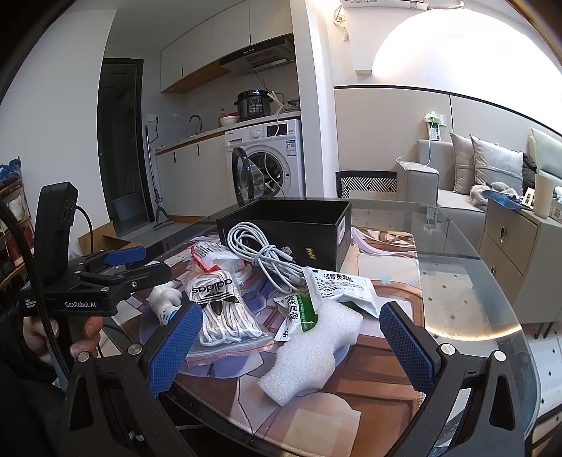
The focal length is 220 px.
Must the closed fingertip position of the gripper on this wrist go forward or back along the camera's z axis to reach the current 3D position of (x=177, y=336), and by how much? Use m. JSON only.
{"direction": "back", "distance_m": 0.052}

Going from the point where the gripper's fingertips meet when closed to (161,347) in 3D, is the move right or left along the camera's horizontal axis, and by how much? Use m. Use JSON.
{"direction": "left", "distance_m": 0.051}

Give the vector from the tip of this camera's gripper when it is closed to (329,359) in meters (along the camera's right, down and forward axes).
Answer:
(0.025, 0.042, 0.001)

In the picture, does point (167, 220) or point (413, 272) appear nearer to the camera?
point (413, 272)

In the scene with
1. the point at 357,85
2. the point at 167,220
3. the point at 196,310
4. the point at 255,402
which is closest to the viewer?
the point at 196,310

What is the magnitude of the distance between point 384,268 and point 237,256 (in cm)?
19.9

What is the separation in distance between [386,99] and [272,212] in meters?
1.729

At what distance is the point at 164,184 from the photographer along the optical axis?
213.4 cm

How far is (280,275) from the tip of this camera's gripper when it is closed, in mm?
111

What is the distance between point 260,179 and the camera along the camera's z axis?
1.300 metres

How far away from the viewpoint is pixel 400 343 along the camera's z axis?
0.079m

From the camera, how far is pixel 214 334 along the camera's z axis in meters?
0.173

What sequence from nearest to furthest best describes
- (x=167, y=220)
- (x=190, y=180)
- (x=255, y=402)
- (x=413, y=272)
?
(x=255, y=402)
(x=413, y=272)
(x=190, y=180)
(x=167, y=220)

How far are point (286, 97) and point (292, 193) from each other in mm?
880

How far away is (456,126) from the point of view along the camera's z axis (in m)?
1.190

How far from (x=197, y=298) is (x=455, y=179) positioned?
1.831 meters

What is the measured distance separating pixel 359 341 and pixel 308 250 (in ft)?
0.415

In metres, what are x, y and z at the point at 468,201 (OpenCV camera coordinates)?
(1.070, -0.252, 0.961)

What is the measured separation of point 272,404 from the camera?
12.4 centimetres

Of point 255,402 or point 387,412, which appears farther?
point 255,402

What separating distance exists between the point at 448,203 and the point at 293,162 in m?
1.014

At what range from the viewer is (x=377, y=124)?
1513 mm

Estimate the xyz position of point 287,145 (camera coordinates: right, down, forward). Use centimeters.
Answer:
(-2.5, -65.3, 133.4)

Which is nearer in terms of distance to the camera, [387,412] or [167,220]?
[387,412]

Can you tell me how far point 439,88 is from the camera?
113.7 cm

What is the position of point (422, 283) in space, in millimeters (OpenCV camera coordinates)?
(168, 51, 238)

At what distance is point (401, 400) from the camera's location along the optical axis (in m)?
0.110
